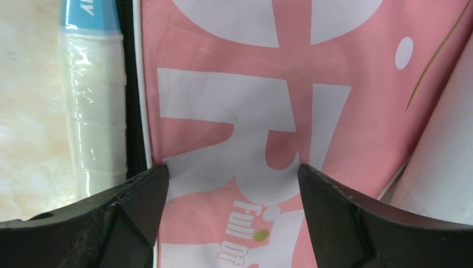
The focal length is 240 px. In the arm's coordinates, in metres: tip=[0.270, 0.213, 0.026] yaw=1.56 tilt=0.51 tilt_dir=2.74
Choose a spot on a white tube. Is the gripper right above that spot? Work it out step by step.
White tube: pixel (434, 191)
Spot straight below the gripper: (230, 169)
Error right in the image ≈ 0.114 m
Error up in the image ≈ -0.006 m
Image right, in the arm's axes = (cos(yaw), sin(yaw)) = (cos(1.56), sin(1.56)) = (0.011, 1.000)
Image up, in the arm's axes = (-sin(yaw), cos(yaw)) = (-1.000, 0.011)
Move = error right · image right + error up · image up = 0.114 · (0.011, 1.000) + (-0.006) · (-1.000, 0.011) = (0.007, 0.114) m
New position = tip + move = (0.270, 0.213) + (0.007, 0.114) = (0.277, 0.327) m
Distance to move = √(0.007² + 0.114²) = 0.114 m
Lined up (within 0.02 m)? 0.114 ≥ 0.02, so no
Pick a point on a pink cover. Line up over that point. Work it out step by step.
Pink cover: pixel (281, 77)
Spot straight below the gripper: (230, 169)
Error right in the image ≈ 0.025 m
Error up in the image ≈ 0.056 m
Image right, in the arm's axes = (cos(yaw), sin(yaw)) = (cos(1.56), sin(1.56)) = (0.011, 1.000)
Image up, in the arm's axes = (-sin(yaw), cos(yaw)) = (-1.000, 0.011)
Move = error right · image right + error up · image up = 0.025 · (0.011, 1.000) + 0.056 · (-1.000, 0.011) = (-0.056, 0.026) m
New position = tip + move = (0.270, 0.213) + (-0.056, 0.026) = (0.214, 0.239) m
Distance to move = √((-0.056)² + 0.026²) = 0.062 m
Lined up before the move (within 0.02 m)? 0.062 ≥ 0.02, so no
